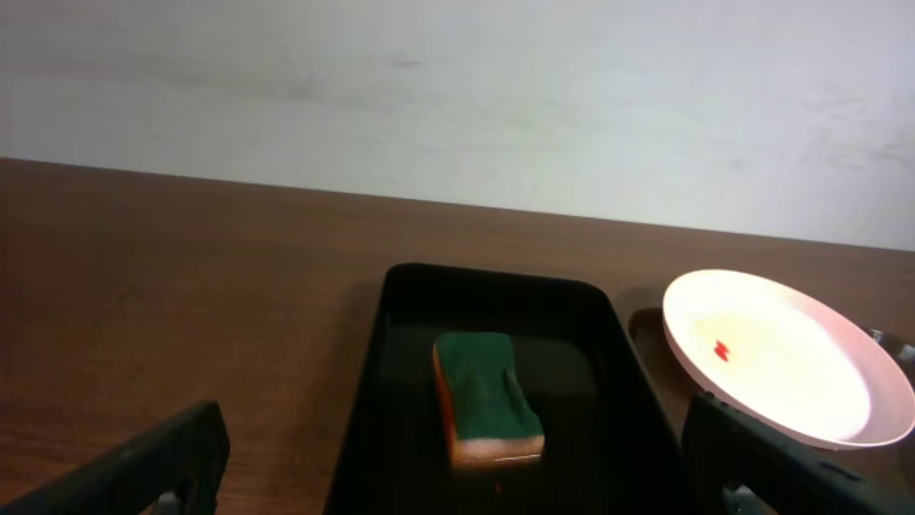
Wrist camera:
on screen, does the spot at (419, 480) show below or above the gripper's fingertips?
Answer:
below
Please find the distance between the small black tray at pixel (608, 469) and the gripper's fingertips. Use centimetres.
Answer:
24.0 centimetres
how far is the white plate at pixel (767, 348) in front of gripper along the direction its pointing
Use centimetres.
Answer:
26.3 centimetres
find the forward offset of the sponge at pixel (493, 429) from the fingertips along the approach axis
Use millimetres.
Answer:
140 millimetres
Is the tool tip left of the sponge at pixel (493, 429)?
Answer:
yes
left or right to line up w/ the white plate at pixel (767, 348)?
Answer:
right
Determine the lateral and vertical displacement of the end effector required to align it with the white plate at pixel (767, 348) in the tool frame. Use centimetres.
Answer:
right by 27.4 centimetres and down by 18.0 centimetres
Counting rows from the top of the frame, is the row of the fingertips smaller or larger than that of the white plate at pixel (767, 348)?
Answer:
larger
